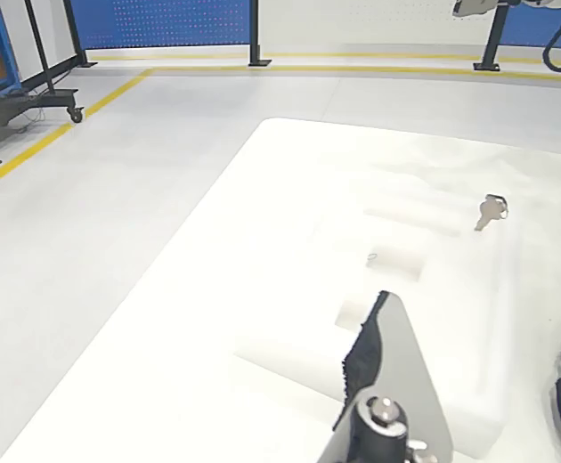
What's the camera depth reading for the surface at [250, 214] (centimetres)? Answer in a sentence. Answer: The z-distance from the camera to the surface at [250, 214] is 57.8 centimetres.
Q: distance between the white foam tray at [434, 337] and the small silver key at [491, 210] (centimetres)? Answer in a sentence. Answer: As the crow flies, the white foam tray at [434, 337] to the small silver key at [491, 210] is 18.5 centimetres.
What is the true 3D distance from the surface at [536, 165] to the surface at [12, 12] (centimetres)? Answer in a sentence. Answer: The distance from the surface at [536, 165] to the surface at [12, 12] is 321.3 centimetres.
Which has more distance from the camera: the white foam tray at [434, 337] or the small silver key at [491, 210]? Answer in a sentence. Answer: Of the small silver key at [491, 210] and the white foam tray at [434, 337], the one sitting further away is the small silver key.
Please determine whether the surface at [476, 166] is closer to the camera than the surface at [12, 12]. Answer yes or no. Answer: yes
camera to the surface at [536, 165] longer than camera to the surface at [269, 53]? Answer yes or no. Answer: no
